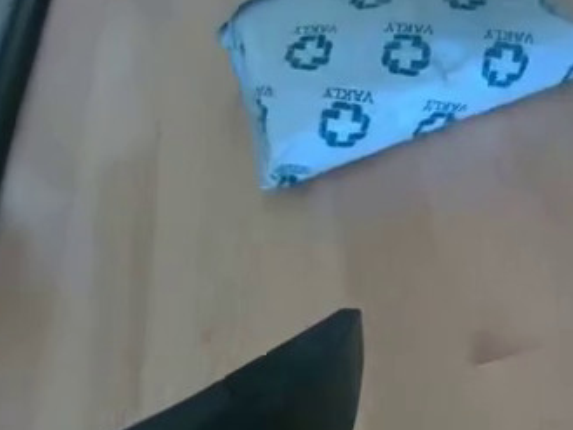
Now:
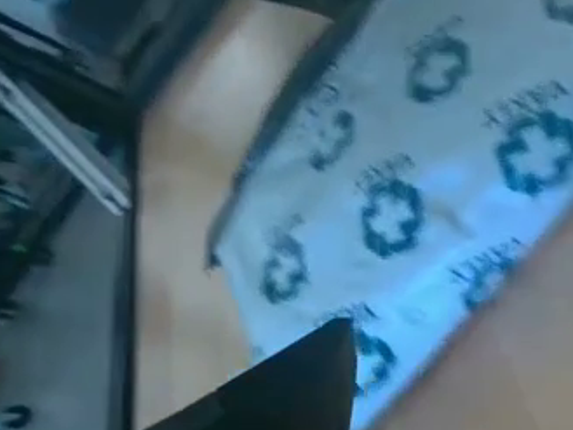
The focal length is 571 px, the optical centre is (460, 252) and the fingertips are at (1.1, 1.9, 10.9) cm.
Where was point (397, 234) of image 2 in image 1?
[406, 65]
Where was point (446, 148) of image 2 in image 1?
[456, 35]
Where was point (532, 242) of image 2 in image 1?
[469, 114]
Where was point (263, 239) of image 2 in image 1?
[297, 30]
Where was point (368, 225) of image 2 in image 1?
[388, 52]
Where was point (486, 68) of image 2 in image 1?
[494, 9]
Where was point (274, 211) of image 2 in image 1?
[310, 16]
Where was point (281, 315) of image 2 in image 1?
[295, 76]
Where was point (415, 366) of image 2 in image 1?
[372, 150]
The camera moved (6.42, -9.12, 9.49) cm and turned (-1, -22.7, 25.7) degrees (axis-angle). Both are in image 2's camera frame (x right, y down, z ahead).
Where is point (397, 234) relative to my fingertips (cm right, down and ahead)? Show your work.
Same point in image 1: (406, 65)
Lens distortion: small
Without the rotation = (406, 65) rotated by (1, 22.7, -25.7) degrees = (548, 44)
Shift in y = 44 - 234 = -190 px
Pixels from centre = 44 - 252 = -208 px
Depth = (focal length · move down - pixels from centre · move ahead) / shift = (571 · (-9.12) - (-208) · 9.49) / (-190) = (-5207.52 - (-1973.92)) / (-190) = -3233.6 / (-190) = 17.0 cm
Right of the camera = (x - centre x) · depth / focal length = (397 - 460) · 17.0 / 571 = -1.9 cm
Down from the camera = (y - centre y) · depth / focal length = (234 - 252) · 17.0 / 571 = -0.5 cm
Offset = (right, down, depth) - fingertips = (-1.9, -0.5, 17.0) - (1.1, 1.9, 10.9) = (-3.0, -2.4, 6.1) cm
Between the fingers? no
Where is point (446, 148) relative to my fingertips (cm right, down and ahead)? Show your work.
Same point in image 1: (456, 35)
Lens distortion: small
Without the rotation = (456, 35) rotated by (1, 22.7, -25.7) degrees = (581, -13)
Shift in y = -13 - 148 = -161 px
Pixels from centre = -13 - 252 = -265 px
Depth = (focal length · move down - pixels from centre · move ahead) / shift = (571 · (-9.12) - (-265) · 9.49) / (-161) = (-5207.52 - (-2514.85)) / (-161) = -2692.67 / (-161) = 16.7 cm
Right of the camera = (x - centre x) · depth / focal length = (446 - 460) · 16.7 / 571 = -0.4 cm
Down from the camera = (y - centre y) · depth / focal length = (148 - 252) · 16.7 / 571 = -3.0 cm
Offset = (right, down, depth) - fingertips = (-0.4, -3.0, 16.7) - (1.1, 1.9, 10.9) = (-1.5, -4.9, 5.8) cm
Between the fingers? no
